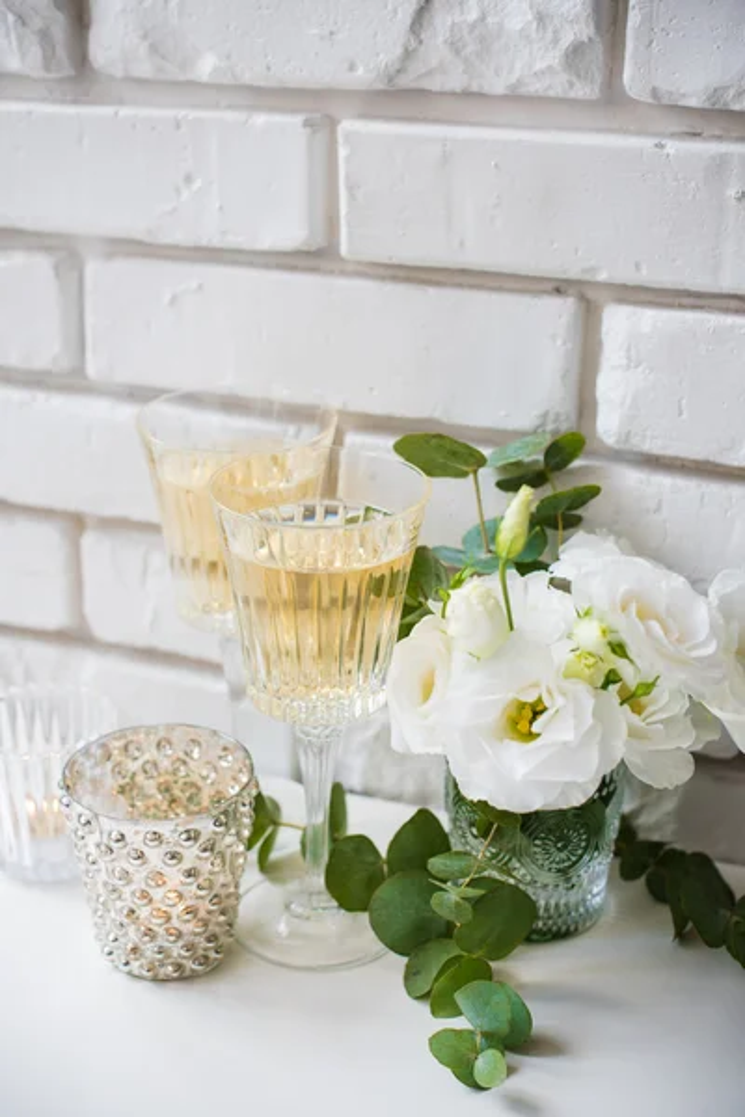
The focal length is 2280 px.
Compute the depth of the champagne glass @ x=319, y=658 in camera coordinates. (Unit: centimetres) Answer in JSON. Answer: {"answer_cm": 80.3}
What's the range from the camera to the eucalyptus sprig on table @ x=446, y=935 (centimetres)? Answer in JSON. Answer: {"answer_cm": 82.0}
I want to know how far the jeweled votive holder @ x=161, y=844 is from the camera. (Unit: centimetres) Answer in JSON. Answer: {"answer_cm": 79.7}
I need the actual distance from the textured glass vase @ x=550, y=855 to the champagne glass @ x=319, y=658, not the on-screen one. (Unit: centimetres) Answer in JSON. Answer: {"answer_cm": 11.0}
